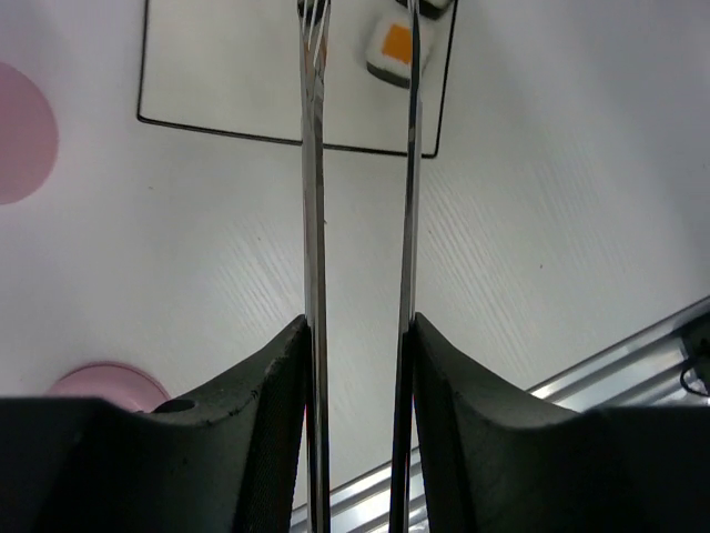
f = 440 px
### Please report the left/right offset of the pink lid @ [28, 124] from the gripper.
left by 0.226 metres

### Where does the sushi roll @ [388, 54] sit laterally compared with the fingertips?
right by 0.021 metres

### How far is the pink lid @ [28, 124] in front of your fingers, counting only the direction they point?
0.183 metres

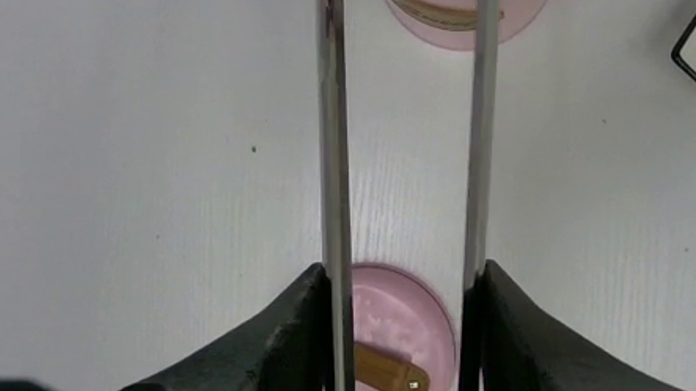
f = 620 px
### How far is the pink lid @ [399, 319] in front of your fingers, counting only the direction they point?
0.097 metres

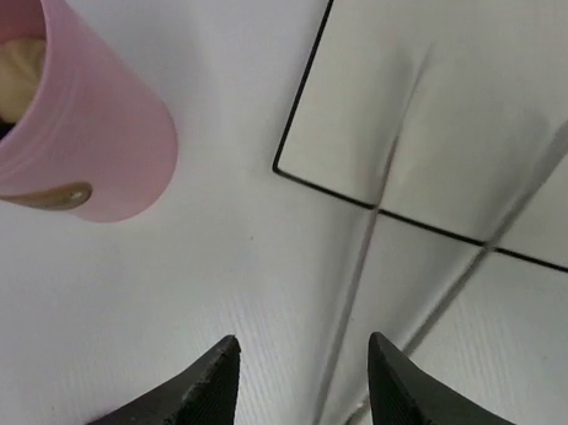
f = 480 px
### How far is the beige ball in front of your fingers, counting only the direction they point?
0.185 metres

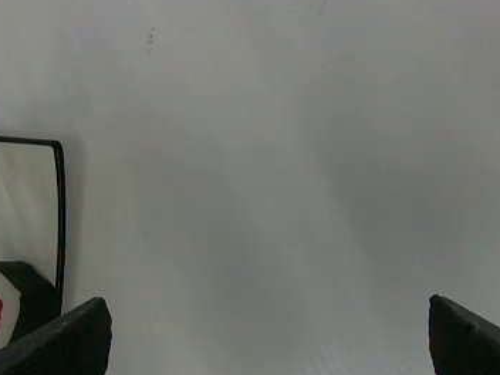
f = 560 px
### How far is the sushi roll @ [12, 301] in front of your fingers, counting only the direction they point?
0.071 metres

